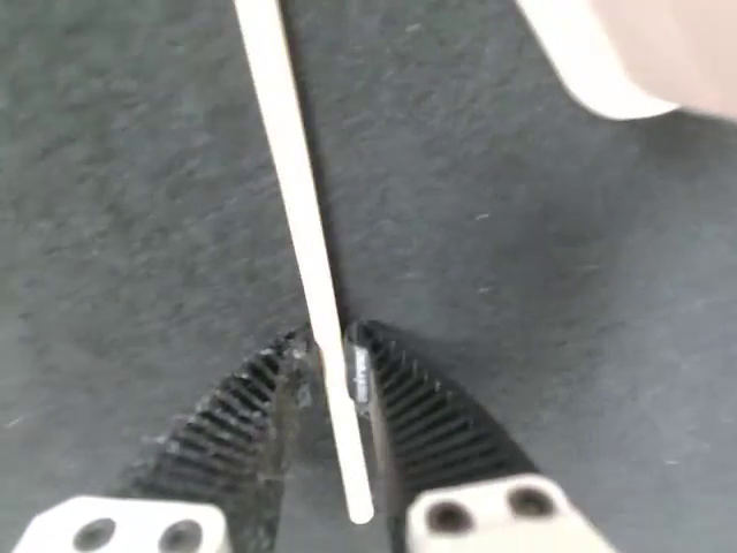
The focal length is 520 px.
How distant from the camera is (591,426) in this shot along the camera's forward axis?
14.7 cm

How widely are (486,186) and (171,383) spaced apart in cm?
8.6

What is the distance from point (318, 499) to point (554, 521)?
0.290 feet

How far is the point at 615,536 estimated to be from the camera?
171 millimetres

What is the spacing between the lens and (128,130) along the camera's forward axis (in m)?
0.098

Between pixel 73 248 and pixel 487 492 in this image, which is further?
pixel 73 248

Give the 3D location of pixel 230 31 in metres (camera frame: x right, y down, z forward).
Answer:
(-0.023, -0.043, 0.093)

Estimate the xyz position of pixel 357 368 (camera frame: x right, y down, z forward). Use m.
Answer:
(-0.001, 0.022, 0.119)

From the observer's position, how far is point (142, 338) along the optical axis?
0.119 m

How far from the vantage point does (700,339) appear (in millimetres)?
136

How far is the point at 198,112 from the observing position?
3.85 inches

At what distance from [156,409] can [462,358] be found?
7.7 centimetres

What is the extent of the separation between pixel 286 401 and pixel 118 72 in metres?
0.070

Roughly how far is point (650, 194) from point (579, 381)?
5.2cm

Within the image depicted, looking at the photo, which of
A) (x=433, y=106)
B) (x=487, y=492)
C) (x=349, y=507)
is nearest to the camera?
(x=487, y=492)

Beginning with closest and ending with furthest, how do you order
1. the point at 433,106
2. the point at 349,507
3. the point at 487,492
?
the point at 487,492, the point at 433,106, the point at 349,507

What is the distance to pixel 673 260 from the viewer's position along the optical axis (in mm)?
124

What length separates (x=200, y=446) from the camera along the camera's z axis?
93 millimetres

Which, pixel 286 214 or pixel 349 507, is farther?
pixel 349 507

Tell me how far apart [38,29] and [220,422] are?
0.248 ft

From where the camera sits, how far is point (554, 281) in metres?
0.124

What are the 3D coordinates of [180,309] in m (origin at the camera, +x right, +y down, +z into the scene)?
(-0.040, 0.009, 0.117)

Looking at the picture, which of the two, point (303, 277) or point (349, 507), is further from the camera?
point (349, 507)
